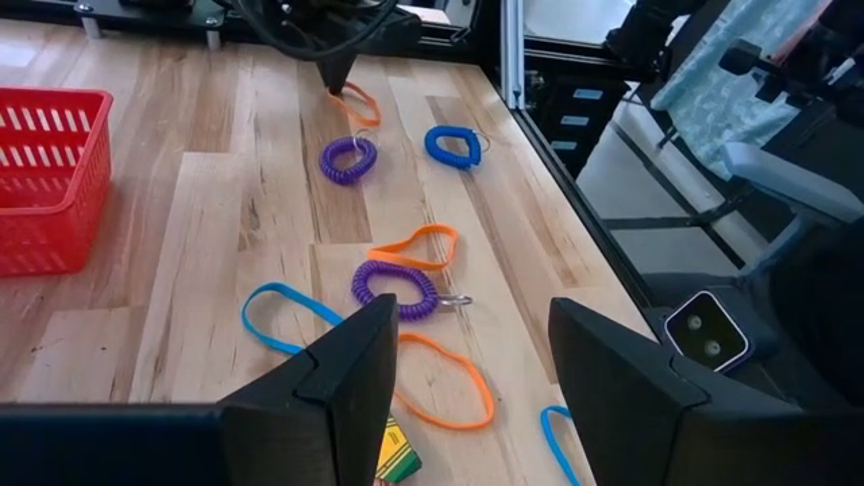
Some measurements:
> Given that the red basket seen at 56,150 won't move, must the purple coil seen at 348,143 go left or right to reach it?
left
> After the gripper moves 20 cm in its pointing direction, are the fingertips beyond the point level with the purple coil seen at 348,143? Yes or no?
No.
